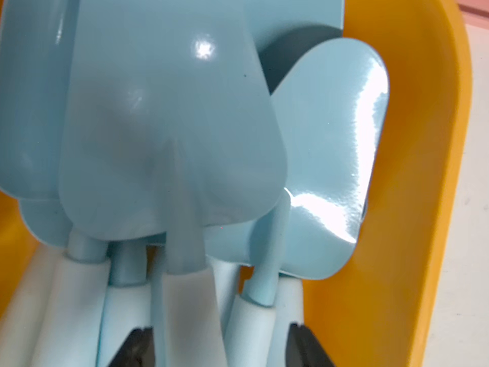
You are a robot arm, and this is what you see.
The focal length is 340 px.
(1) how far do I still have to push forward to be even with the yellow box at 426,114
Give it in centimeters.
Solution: 5.3
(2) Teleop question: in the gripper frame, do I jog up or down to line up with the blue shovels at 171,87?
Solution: up
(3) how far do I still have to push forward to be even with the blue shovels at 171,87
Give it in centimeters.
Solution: 3.6
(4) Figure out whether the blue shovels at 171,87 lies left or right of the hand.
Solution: left
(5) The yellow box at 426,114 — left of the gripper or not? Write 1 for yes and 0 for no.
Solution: 0
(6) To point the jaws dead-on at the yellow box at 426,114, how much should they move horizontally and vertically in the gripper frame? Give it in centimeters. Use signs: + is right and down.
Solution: (7.4, -4.2)
